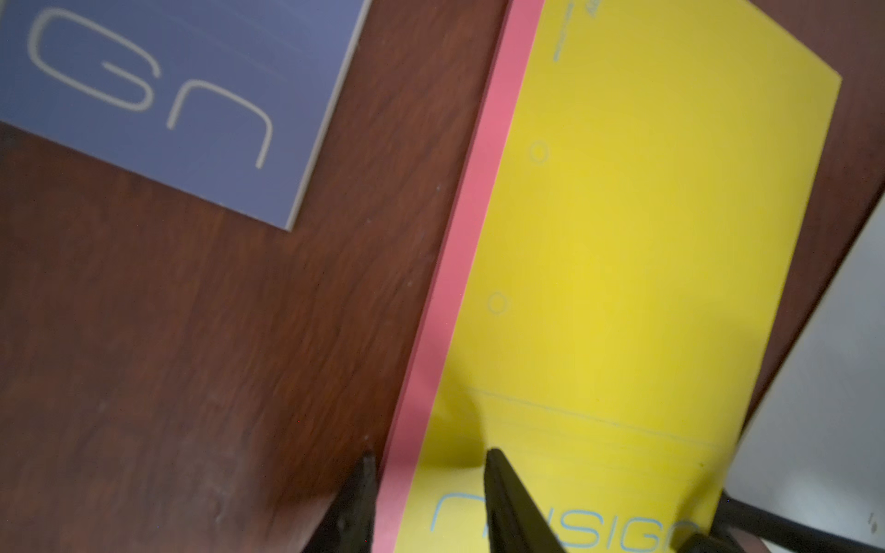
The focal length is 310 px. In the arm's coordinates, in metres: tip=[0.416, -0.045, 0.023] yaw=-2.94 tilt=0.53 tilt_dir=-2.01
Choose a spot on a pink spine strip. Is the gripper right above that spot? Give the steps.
Pink spine strip: at (459, 249)
Where the gripper would land: (431, 444)
Offset right in the picture ≈ 0.009 m
Offset up in the picture ≈ 0.059 m
Picture right, in the arm's axes = (cos(yaw), sin(yaw)) = (cos(-2.94), sin(-2.94)) = (-0.980, -0.200)
Picture up, in the arm's axes = (-sin(yaw), cos(yaw)) = (0.200, -0.980)
Move = offset right × picture right + offset up × picture up = 0.009 × (-0.980, -0.200) + 0.059 × (0.200, -0.980) = (0.003, -0.060) m
Goal = tip + move = (0.416, -0.045) + (0.003, -0.060) = (0.419, -0.105) m
Distance to move = √(0.003² + (-0.060)²) = 0.060 m
Lined up (within 0.02 m)? 0.060 ≥ 0.02, so no
